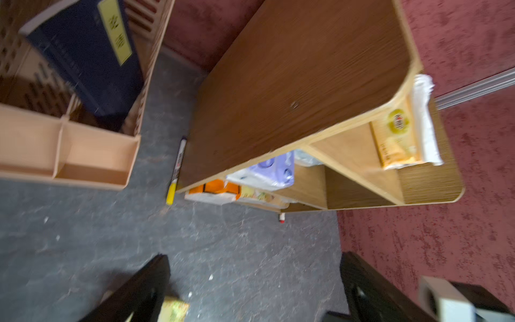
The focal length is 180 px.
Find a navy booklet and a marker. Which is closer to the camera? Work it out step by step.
Navy booklet: pixel (79, 32), depth ~ 21.5 cm
Marker: pixel (183, 141), depth ~ 41.2 cm
Comparison: 21.5 < 41.2
Closer to the camera: navy booklet
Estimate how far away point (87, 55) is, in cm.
23.4
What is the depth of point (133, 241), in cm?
32.0
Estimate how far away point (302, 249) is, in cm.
59.6
